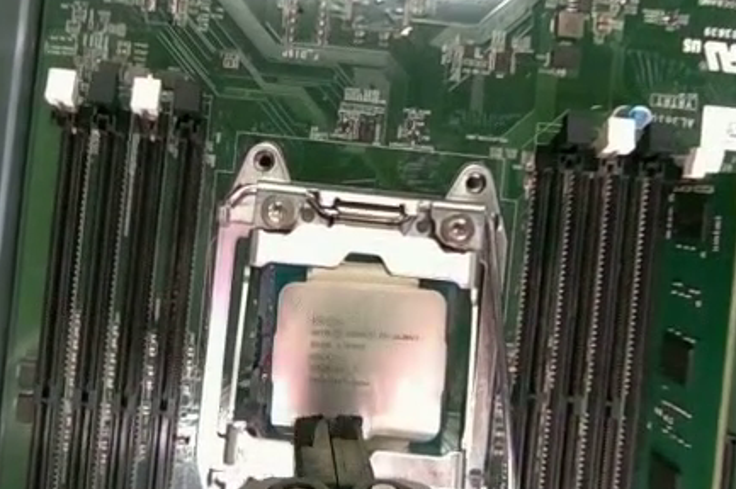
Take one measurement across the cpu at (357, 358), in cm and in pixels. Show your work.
Real size: about 4.4 cm
Edges: (272, 351), (443, 365)
Apparent size = sqrt((443 - 272)^2 + (365 - 351)^2) = 172 px
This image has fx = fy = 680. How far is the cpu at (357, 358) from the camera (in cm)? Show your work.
Depth = focal length * real size / apparent size = 680 * 4.4 / 172 = 17.4 cm
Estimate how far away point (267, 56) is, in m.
0.179
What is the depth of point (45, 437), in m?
0.176
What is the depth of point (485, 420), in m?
0.176
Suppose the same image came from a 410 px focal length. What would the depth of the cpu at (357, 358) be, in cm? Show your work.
Depth = focal length * real size / apparent size = 410 * 4.4 / 172 = 10.5 cm
